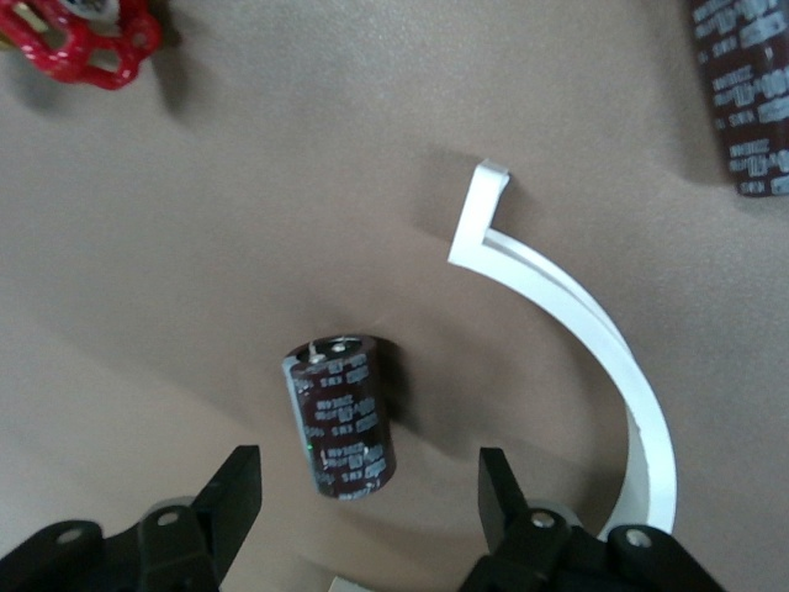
(1) Would shifting the dark brown capacitor @ 741,36 to the left, in the camera's view, reduce its clearance from the small dark electrolytic capacitor @ 333,379?
Solution: yes
(2) If this photo were rotated a quarter turn counterclockwise, would the dark brown capacitor @ 741,36 end up below or above the small dark electrolytic capacitor @ 333,379?
Solution: above
